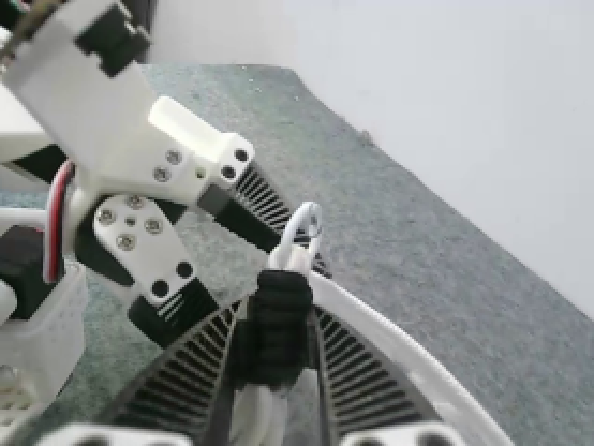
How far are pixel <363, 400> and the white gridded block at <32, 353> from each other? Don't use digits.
nineteen centimetres
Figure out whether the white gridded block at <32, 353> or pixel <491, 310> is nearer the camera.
the white gridded block at <32, 353>
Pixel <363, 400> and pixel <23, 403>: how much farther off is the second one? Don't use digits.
fifteen centimetres
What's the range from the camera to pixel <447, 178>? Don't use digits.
sixty-three centimetres
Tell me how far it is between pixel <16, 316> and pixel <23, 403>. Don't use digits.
eight centimetres
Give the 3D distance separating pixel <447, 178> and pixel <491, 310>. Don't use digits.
twenty-three centimetres
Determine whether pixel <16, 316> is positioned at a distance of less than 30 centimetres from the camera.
yep
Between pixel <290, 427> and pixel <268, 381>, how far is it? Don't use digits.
twenty-two centimetres
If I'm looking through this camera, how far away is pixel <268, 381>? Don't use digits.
eleven centimetres
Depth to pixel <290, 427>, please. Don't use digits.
thirty-one centimetres
